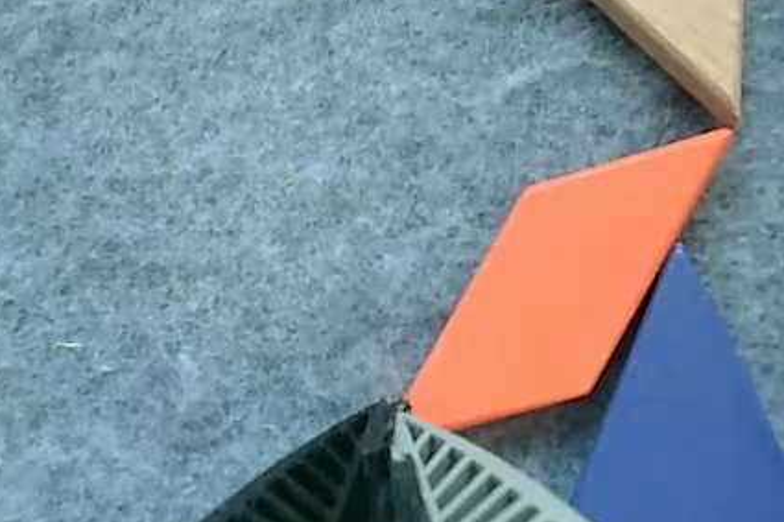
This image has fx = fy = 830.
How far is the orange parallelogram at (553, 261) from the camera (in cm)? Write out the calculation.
True size ~ 2.5 cm
Endpoints: (501, 232), (635, 308)
Size in pixels = sqrt((635 - 501)**2 + (308 - 232)**2) = 154 px
Distance = focal length * true size / size in pixels = 830 * 2.5 / 154 = 13.5 cm
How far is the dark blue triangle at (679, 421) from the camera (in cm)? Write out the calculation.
True size ~ 2.7 cm
Endpoints: (587, 464), (753, 387)
Size in pixels = sqrt((753 - 587)**2 + (464 - 387)**2) = 183 px
Distance = focal length * true size / size in pixels = 830 * 2.7 / 183 = 12.2 cm
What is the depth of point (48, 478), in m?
0.155
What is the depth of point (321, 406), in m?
0.147
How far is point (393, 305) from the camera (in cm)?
14.7
